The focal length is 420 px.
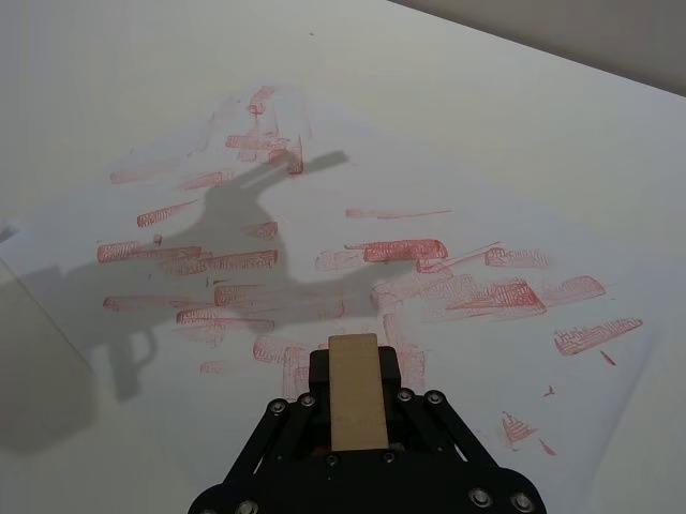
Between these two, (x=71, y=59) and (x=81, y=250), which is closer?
(x=81, y=250)

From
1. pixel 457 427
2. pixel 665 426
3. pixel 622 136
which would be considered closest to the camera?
pixel 457 427

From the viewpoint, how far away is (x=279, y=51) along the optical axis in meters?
0.290

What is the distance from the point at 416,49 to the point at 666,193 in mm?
166

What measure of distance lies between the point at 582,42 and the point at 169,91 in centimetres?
28.6

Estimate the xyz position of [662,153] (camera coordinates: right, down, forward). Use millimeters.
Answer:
(162, -53, 213)

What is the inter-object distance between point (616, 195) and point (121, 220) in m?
0.266

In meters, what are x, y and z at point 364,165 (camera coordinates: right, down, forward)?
(0.011, -0.051, 0.235)

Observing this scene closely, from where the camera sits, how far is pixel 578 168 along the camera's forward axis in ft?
0.705

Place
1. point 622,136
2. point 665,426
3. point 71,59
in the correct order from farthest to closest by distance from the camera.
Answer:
point 71,59
point 622,136
point 665,426

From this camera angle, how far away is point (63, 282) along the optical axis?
22.8 cm

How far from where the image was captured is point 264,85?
27.7 cm

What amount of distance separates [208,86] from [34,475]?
24.0cm

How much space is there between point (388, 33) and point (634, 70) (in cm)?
16.2

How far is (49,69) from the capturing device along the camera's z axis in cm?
32.6

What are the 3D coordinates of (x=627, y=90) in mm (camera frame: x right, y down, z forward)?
(158, -94, 235)

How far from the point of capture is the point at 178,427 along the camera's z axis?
7.29 inches

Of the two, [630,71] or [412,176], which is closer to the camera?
[412,176]

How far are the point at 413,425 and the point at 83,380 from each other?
164 mm

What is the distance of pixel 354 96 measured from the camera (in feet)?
0.855

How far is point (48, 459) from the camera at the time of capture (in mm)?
189

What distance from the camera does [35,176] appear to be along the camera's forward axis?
275 mm
